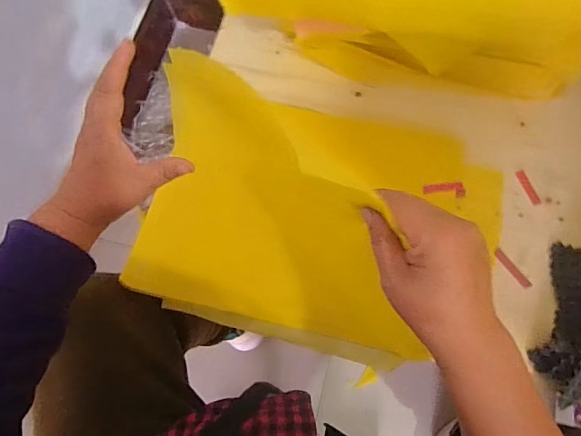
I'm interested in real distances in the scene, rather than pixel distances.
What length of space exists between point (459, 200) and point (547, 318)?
16.3 centimetres

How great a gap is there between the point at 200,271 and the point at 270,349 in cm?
42.7

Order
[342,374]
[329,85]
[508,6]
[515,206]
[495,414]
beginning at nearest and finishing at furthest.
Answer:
[495,414], [508,6], [515,206], [329,85], [342,374]

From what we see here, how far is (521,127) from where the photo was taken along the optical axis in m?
0.498

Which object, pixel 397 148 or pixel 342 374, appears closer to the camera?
pixel 397 148

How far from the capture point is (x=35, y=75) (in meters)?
0.769

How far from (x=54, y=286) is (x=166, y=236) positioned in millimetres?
146

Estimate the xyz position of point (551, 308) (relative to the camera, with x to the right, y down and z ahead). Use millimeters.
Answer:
(294, 101, 429)

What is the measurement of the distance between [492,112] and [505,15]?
0.157m

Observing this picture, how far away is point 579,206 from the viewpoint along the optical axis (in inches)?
18.17

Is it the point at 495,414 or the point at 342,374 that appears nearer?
the point at 495,414

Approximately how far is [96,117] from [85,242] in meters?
0.105

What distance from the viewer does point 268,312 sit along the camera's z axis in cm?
47.5

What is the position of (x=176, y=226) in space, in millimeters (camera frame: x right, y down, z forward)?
(-135, 10, 497)

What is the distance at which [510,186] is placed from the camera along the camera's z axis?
1.568 feet

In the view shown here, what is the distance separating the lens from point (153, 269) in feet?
1.599

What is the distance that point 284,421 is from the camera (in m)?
0.390

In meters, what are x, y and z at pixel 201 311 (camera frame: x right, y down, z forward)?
(-0.102, 0.109, 0.486)

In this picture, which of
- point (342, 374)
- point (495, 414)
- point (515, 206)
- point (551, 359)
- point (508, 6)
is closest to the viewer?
point (495, 414)

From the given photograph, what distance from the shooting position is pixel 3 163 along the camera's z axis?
0.748m

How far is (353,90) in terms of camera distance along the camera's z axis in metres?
0.542

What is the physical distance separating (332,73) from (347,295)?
0.303m

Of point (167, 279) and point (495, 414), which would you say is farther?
point (167, 279)
